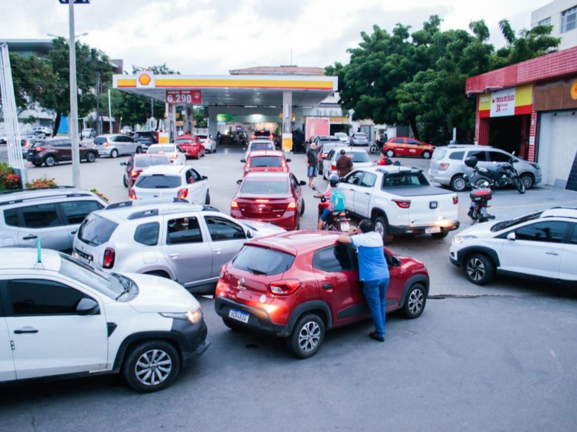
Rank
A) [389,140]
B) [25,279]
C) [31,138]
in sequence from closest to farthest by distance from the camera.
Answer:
[25,279], [389,140], [31,138]

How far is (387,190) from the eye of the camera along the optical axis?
42.5 feet

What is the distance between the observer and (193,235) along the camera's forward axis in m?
8.99

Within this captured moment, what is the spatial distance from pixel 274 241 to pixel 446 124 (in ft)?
103

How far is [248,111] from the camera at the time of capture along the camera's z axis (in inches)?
2352

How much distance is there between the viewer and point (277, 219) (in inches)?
507

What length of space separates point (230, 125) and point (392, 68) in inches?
1445

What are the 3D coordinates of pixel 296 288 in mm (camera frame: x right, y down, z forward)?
(96, 881, 6544)

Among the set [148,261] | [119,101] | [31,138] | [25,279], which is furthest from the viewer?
[119,101]

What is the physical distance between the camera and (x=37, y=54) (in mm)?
78999

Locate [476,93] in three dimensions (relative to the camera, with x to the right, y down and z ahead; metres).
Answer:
(9.53, -6.23, 27.32)

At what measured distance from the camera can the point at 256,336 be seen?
25.1 feet

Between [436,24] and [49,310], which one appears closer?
[49,310]

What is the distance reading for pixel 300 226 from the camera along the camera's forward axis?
1550cm

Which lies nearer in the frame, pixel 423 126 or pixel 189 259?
pixel 189 259

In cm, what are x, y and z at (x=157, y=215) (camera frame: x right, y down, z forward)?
(-215, -2, 876)

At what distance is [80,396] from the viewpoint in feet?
19.1

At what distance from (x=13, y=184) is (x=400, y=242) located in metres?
12.9

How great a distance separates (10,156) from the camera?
1948 centimetres

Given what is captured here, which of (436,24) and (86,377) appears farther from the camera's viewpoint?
(436,24)

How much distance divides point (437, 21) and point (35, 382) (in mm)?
43261

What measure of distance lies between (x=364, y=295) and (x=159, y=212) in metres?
3.70

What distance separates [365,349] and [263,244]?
6.47 ft
